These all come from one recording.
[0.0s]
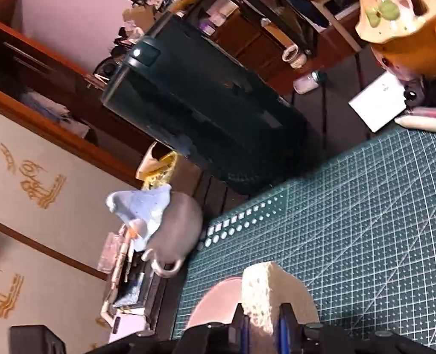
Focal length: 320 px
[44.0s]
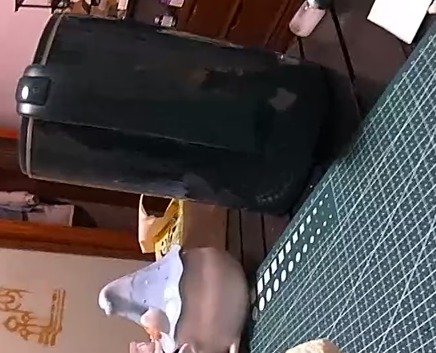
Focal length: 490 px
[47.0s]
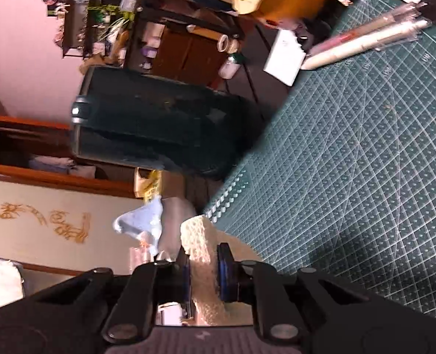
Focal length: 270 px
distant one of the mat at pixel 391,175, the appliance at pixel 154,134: The appliance.
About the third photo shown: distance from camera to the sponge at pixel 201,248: 11.8cm.
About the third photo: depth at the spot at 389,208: 15.6cm.
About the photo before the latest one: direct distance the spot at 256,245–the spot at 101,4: 177.6cm.
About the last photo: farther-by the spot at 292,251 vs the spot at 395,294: 10.8cm.
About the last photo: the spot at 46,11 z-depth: 159.1cm.
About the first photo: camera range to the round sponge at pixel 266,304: 11.8cm.
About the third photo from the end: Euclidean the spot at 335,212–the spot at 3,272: 174.2cm.
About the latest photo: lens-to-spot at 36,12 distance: 157.6cm.
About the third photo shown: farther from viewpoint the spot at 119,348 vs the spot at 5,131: The spot at 5,131.
